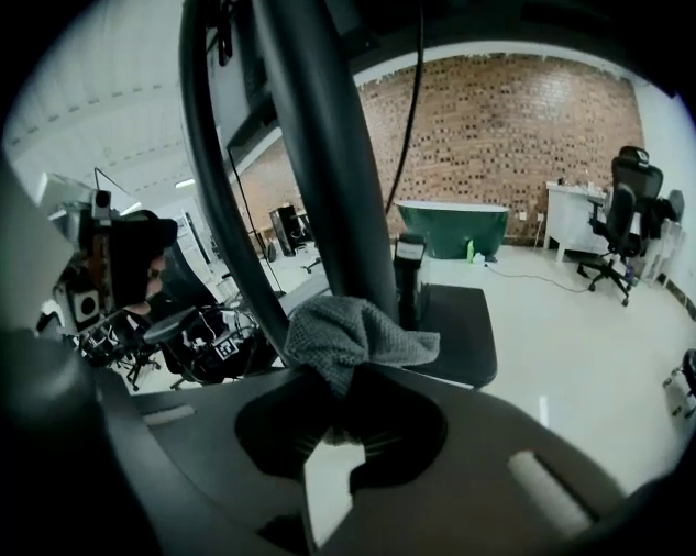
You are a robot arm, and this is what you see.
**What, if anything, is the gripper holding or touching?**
The gripper appears to be touching a piece of crumpled, textured fabric at its tips.

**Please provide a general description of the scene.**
The photo shows a bright indoor space with a pale floor and a brick wall, seen through a wide-angle lens. A gripper and a cloth are in the foreground, with thick dark posts rising behind them. A green tub, a white desk and a black office chair stand farther back, while robotic-looking equipment and cables are on the left.

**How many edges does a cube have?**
Twelve edges

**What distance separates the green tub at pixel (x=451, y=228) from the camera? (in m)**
approximately 1.54 meters

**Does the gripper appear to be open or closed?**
Closed or nearly closed

